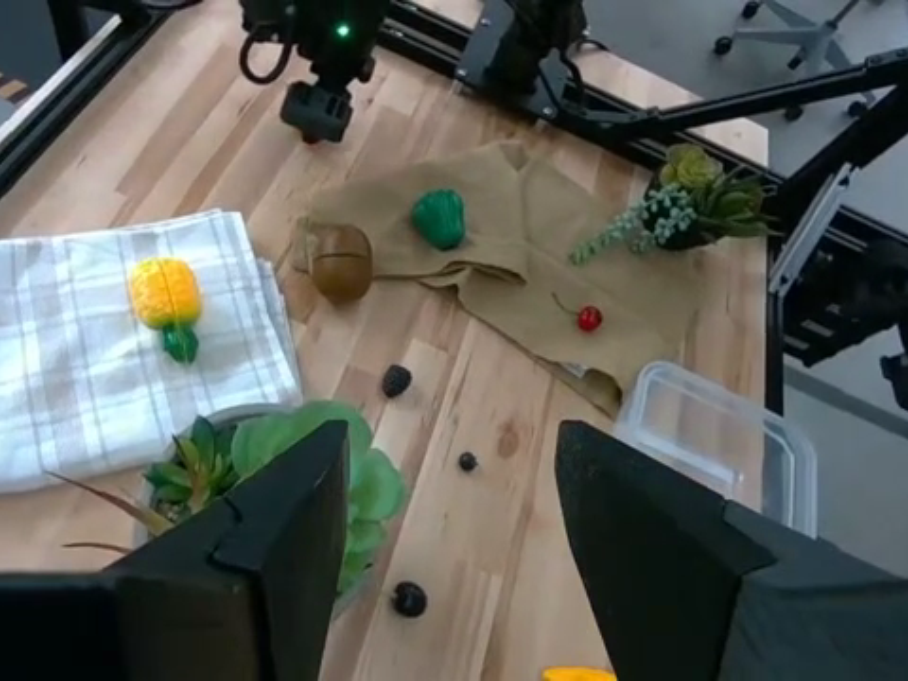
Question: For a straight-on approach to the dark round berry at <407, 594>, what lateral and vertical repositioning does the gripper need first?
Answer: left 1.2cm and down 26.1cm

Question: How far must the jaws travel forward to reach the level of the white cloth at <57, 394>?
Answer: 29.4cm

Question: Test item: indicate whether the white cloth is located left or right of the gripper.
Answer: left

Question: Please estimate how far the dark round berry at <407, 594> lies ahead of the gripper tips along its pointing axis.
Answer: 25.3cm

Question: Does reaching the potted succulent at <229, 443> mean moving the hand left or right?
Answer: left

